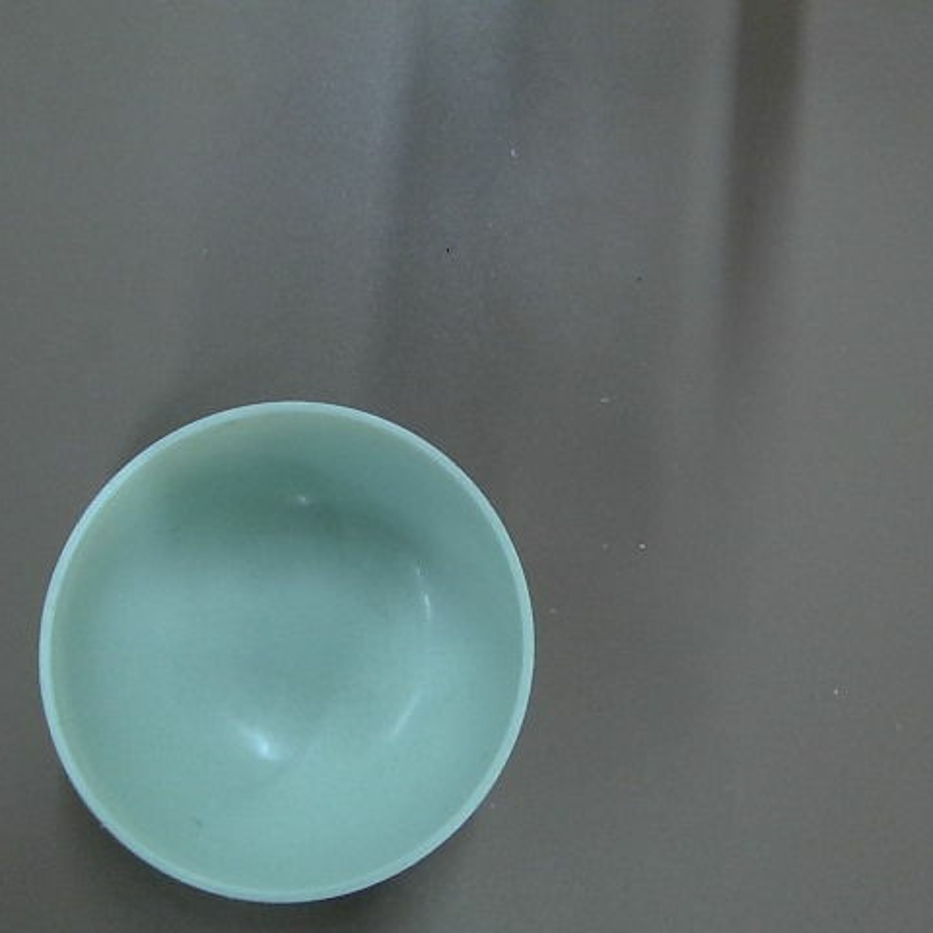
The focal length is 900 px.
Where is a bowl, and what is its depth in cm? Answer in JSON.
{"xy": [288, 617], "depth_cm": 29.8}
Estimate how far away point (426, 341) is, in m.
0.318
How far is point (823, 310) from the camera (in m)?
0.327
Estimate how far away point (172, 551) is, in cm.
28.5
